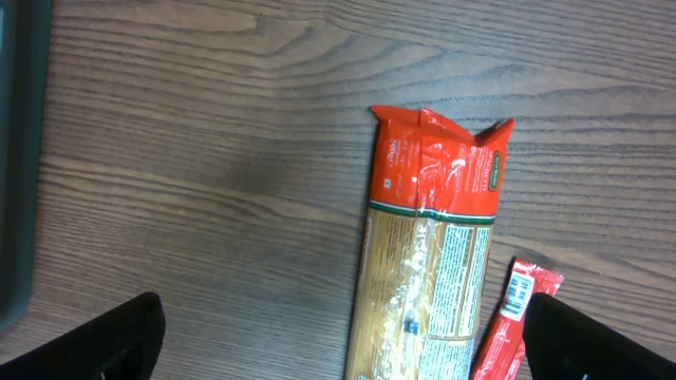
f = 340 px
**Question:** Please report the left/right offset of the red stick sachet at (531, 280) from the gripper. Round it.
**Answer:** right: 14 centimetres

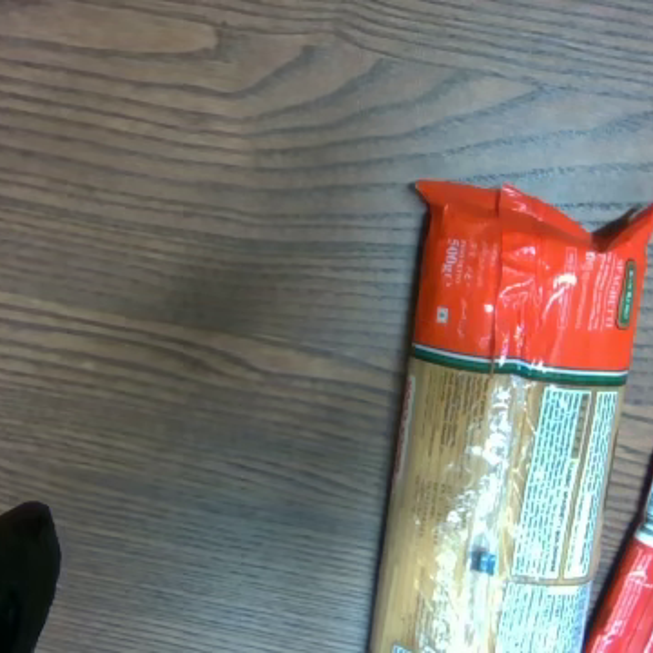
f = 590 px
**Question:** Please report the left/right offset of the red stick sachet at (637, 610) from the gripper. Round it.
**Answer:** right: 12 centimetres

